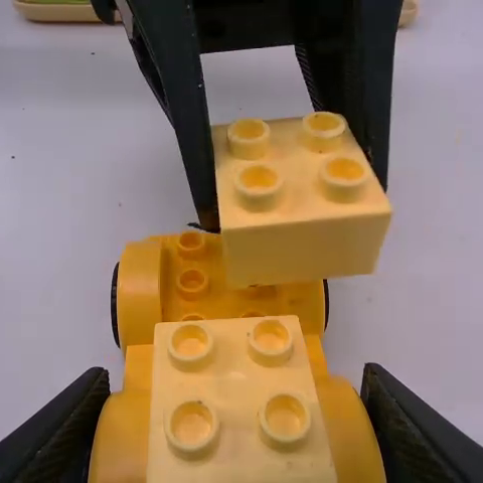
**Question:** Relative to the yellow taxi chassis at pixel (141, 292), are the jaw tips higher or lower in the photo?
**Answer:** Lower

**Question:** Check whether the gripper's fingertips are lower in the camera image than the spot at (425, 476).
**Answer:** No

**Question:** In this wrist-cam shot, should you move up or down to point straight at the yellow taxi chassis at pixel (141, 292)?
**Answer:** Up

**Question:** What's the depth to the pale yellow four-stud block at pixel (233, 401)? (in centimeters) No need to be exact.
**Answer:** About 7 cm

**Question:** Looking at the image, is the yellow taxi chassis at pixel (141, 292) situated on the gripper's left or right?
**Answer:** Left

